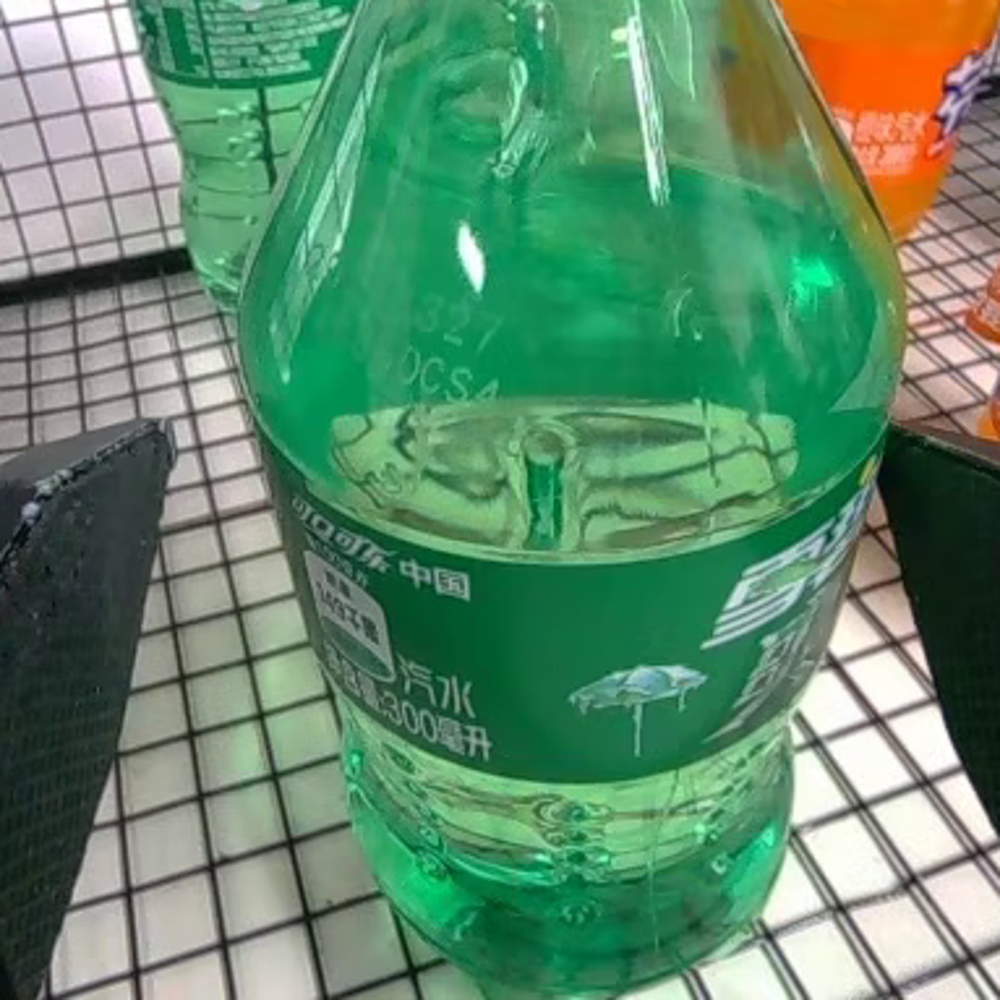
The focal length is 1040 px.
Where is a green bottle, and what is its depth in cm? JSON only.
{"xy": [575, 293], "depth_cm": 7.9}
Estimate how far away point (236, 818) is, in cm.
17.6
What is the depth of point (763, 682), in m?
0.094
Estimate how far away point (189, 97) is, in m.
0.222
